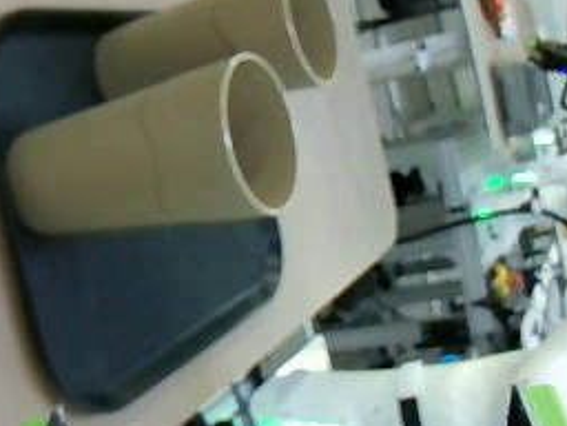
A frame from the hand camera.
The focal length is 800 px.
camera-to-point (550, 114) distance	241.8 cm
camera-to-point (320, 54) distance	55.0 cm
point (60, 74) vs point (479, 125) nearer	point (60, 74)
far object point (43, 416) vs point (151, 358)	point (151, 358)
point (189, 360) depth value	59.2 cm
